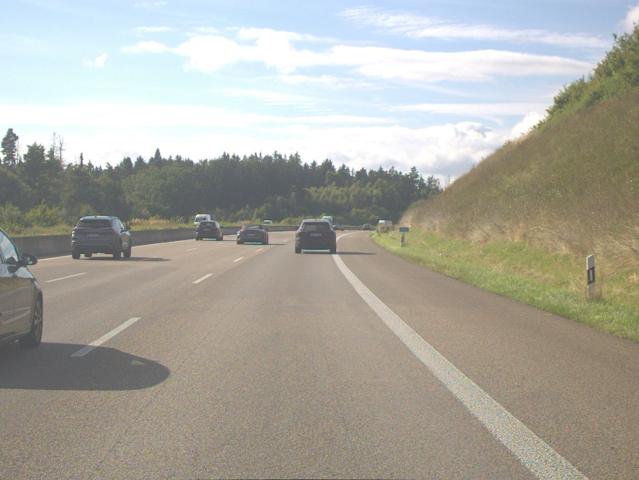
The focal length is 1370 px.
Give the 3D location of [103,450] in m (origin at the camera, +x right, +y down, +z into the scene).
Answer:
(-1.44, 1.39, 9.12)

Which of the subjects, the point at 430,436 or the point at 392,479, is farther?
the point at 430,436

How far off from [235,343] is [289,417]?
6.28 meters

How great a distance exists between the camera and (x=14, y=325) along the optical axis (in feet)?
46.9

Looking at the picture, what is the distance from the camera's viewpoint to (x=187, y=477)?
817cm

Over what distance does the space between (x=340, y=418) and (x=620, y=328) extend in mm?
9507

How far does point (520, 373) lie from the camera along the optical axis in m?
14.1

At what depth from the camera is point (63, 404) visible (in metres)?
11.4

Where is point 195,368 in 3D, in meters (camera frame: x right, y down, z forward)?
(-1.29, 1.33, 14.22)

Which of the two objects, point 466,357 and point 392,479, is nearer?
point 392,479

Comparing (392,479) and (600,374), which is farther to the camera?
(600,374)

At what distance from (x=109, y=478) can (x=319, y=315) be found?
46.2ft

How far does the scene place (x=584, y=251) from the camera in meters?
39.9

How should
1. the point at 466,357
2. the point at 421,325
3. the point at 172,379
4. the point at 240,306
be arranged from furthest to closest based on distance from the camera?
the point at 240,306 > the point at 421,325 > the point at 466,357 > the point at 172,379

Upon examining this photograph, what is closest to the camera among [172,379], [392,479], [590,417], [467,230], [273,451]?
[392,479]

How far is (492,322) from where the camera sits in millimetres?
20808

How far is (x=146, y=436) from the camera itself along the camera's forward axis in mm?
9799

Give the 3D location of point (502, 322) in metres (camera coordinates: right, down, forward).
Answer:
(2.77, 1.24, 20.84)

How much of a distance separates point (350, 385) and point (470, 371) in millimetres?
1682

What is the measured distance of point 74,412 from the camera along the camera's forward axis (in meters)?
10.8

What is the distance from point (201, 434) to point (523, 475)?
2.56m

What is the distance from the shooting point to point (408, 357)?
15467 millimetres

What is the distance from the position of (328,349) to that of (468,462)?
7911 millimetres
